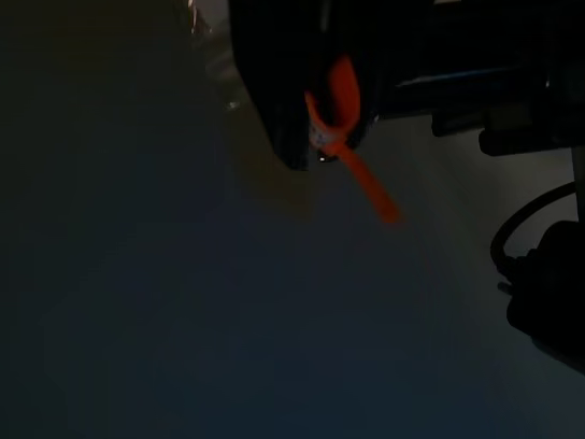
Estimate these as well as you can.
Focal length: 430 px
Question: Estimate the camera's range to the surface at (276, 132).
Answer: roughly 8.1 centimeters

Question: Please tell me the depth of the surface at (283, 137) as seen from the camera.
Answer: roughly 8.1 centimeters

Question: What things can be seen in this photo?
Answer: A bright orange strip, dark gripper-like parts, a black cable by a dark object, and a dim, plain surface are in view.

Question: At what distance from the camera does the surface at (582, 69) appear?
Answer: roughly 10.1 centimeters

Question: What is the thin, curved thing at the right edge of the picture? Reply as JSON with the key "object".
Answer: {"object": "black cable"}

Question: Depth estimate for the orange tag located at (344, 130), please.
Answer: roughly 7.8 centimeters

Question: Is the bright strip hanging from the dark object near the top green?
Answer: No, it's orange.

